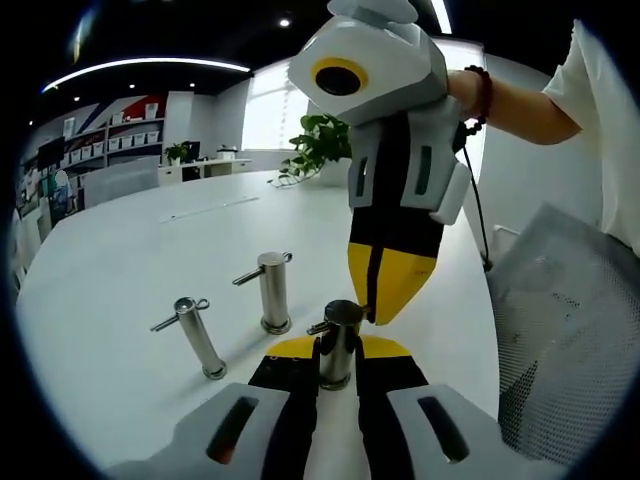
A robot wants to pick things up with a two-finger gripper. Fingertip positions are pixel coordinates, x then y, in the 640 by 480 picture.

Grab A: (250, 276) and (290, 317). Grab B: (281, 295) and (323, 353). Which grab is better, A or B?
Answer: A

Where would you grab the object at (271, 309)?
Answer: [[217, 301], [316, 289]]

